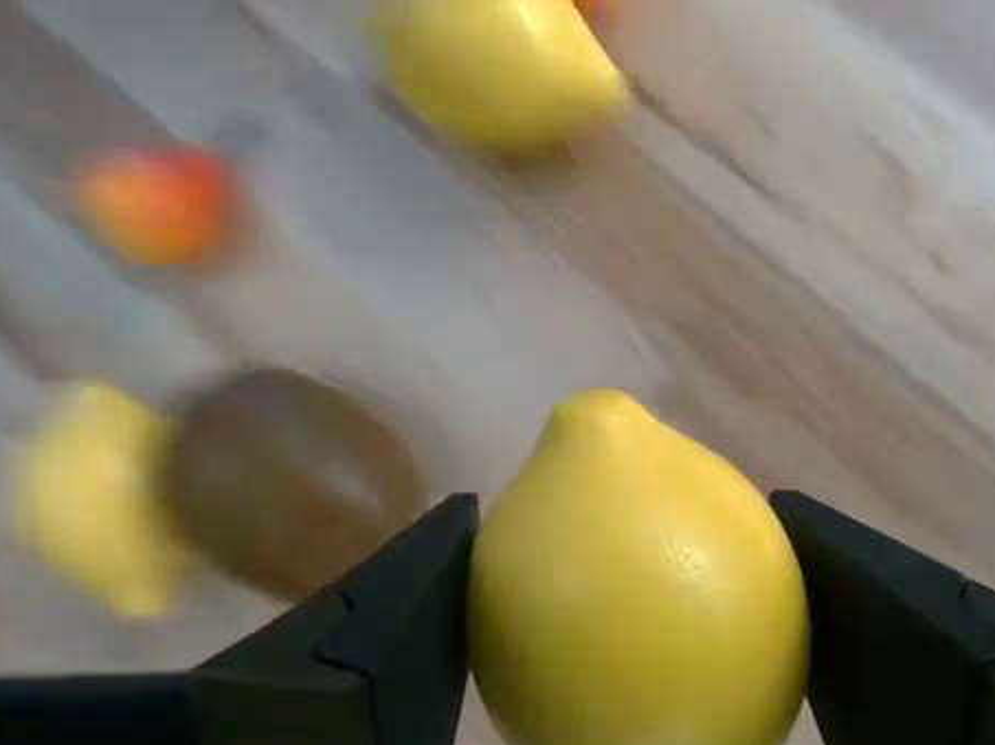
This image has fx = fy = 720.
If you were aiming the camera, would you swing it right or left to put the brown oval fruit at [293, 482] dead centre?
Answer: left
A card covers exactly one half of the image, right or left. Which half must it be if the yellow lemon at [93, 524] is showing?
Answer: right
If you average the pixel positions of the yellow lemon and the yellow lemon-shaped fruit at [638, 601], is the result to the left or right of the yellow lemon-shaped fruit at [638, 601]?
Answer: left
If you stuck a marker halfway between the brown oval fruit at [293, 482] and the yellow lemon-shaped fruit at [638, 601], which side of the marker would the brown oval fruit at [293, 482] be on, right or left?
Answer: left
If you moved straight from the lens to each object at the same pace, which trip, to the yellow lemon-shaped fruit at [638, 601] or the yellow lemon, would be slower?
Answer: the yellow lemon
